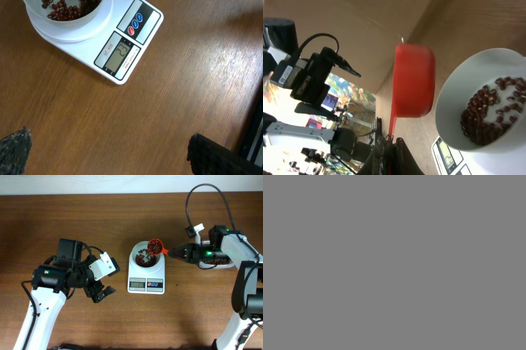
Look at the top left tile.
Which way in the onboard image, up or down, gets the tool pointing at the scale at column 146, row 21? up
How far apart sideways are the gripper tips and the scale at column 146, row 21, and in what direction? 5.9 centimeters right
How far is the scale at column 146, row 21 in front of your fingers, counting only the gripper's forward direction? 24.2 centimeters
